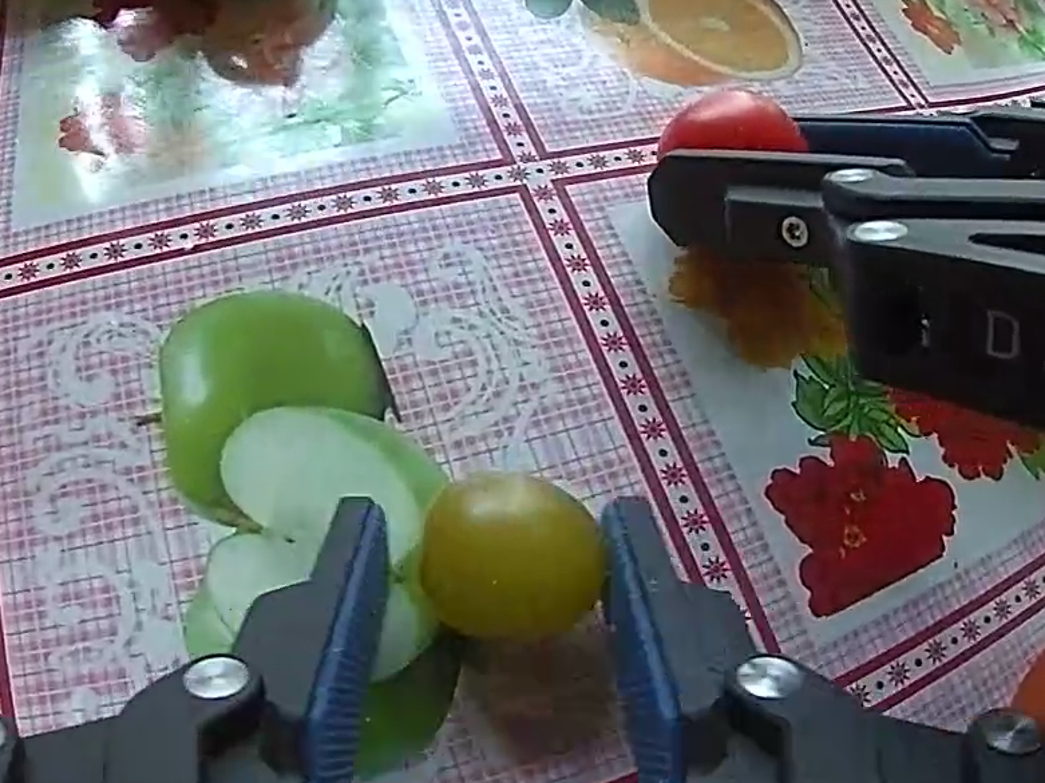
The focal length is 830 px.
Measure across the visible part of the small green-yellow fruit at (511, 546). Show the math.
True size ~ 2.5 cm
Endpoints: (511, 473), (511, 643)
Size in the image = 643 - 473 = 170 px
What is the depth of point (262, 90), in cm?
18.1
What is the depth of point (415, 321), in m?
0.152
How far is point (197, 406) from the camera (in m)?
0.138
